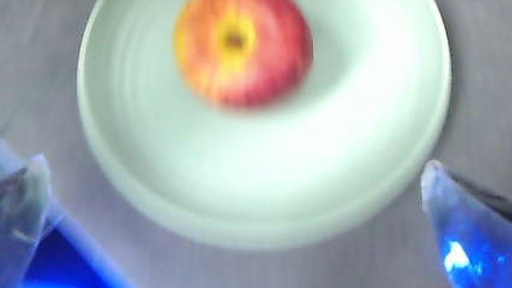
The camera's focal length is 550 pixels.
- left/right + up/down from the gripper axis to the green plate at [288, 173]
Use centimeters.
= 2.6 to the right, then 8.6 down
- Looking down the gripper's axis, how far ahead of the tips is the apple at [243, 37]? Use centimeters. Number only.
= 14.4
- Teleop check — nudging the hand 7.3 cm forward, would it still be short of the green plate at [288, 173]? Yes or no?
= yes
